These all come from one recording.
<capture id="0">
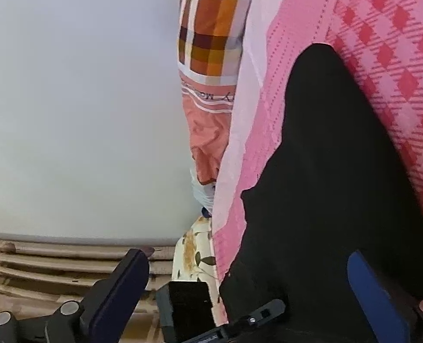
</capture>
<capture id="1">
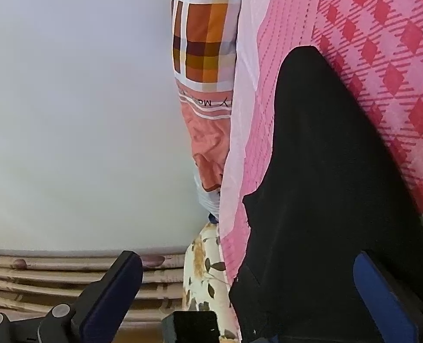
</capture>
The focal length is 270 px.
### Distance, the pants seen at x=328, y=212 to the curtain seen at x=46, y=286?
167.5 cm or so.

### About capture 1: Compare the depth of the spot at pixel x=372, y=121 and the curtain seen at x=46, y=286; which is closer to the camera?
The spot at pixel x=372, y=121 is the nearer one.

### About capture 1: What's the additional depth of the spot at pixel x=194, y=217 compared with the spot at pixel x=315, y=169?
105.8 cm.

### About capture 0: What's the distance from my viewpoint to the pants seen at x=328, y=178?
About 16.5 cm from the camera.

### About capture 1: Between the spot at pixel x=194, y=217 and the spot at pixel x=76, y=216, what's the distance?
~57.2 cm

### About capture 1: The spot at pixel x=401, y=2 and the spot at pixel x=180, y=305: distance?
Estimated: 141.9 cm.

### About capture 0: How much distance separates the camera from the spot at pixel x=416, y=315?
About 5.7 cm from the camera.

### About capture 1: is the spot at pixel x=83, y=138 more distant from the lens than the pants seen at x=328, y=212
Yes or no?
Yes

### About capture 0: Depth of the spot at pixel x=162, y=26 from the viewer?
Close to 59.3 cm.

